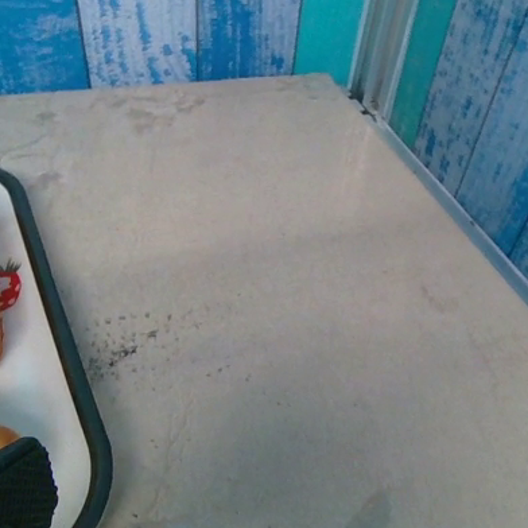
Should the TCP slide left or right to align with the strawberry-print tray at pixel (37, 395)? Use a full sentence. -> To reach the strawberry-print tray at pixel (37, 395), the hand has to go left.
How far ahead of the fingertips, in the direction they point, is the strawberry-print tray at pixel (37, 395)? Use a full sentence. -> Moving straight along its axis, the tool tip reaches the level of the strawberry-print tray at pixel (37, 395) after 11.8 centimeters.
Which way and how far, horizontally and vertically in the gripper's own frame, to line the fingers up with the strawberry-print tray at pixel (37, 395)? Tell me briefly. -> Go 12.3 centimeters left and 8.3 centimeters down.
